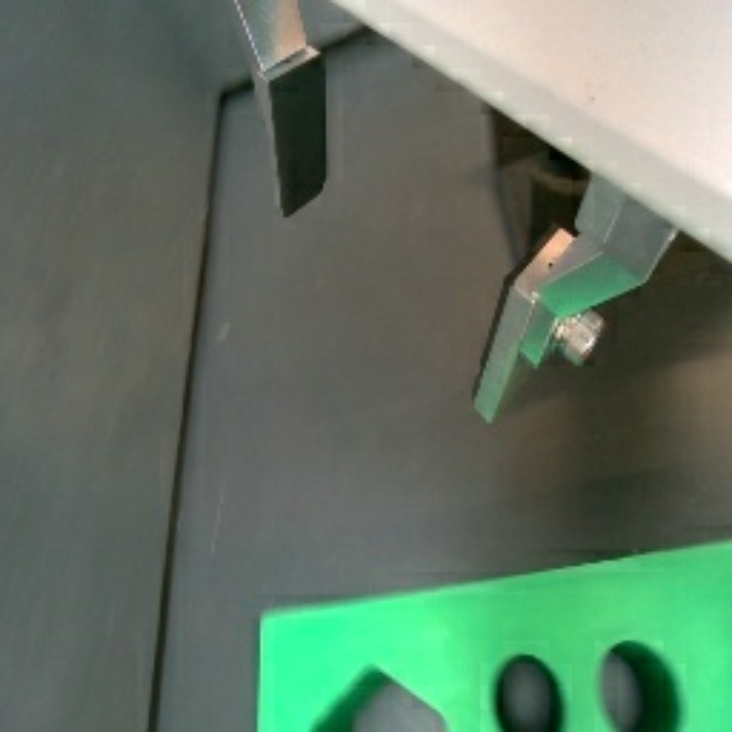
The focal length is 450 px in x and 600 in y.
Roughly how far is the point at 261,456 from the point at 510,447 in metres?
0.136

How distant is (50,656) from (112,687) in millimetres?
30

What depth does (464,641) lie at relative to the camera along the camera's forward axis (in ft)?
0.492

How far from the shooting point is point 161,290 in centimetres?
29.5

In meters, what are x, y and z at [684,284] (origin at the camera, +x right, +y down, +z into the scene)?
(0.162, -0.031, 0.219)

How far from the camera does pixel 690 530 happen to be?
18.4 cm

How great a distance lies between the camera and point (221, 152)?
36.8 centimetres

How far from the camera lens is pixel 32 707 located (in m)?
0.196

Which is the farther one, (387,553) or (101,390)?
(101,390)

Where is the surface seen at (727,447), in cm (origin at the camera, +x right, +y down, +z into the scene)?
(15.9, 2.5, 19.0)

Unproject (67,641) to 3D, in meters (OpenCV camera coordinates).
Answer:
(-0.137, 0.097, 0.209)

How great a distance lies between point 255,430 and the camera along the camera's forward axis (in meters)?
0.265

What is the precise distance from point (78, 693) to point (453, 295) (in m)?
0.239

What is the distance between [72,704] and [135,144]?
10.49 inches

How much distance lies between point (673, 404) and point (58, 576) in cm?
29.6

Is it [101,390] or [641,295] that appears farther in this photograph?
[101,390]

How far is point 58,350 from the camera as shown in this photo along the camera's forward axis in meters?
0.248

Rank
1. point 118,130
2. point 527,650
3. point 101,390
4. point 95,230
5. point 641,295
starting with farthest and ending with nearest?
point 118,130, point 95,230, point 101,390, point 641,295, point 527,650

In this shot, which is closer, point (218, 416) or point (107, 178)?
point (218, 416)

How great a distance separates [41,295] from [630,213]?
287mm

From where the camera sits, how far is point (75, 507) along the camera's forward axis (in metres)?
0.229

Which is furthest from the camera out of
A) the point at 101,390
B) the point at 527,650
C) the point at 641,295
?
the point at 101,390

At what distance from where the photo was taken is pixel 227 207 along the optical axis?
34.2cm
